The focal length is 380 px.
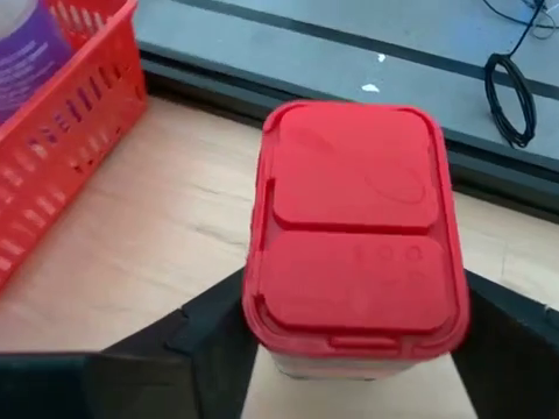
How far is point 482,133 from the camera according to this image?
122.0 cm

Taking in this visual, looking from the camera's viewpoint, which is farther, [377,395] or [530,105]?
[530,105]

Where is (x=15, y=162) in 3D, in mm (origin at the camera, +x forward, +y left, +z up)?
(145, 96, 17)

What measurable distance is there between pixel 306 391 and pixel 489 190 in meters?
0.122

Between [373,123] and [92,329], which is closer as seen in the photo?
[373,123]

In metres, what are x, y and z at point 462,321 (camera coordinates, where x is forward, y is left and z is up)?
(0.075, -0.038, -0.023)

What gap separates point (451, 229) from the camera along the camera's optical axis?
84mm

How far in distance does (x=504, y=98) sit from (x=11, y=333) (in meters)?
1.477

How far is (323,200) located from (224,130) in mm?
134

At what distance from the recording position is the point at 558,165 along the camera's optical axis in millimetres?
159

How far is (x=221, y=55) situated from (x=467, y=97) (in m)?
0.923

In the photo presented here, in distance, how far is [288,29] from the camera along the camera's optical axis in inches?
60.33

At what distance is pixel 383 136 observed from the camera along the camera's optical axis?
93 millimetres

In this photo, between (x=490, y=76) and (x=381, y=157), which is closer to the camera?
(x=381, y=157)

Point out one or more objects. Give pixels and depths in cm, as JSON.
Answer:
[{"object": "red-lidded jar", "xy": [352, 251], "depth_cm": 7.9}]

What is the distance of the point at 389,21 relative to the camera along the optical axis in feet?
5.034

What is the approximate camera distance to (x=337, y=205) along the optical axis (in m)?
0.084

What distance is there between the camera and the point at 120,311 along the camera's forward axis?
0.539ft
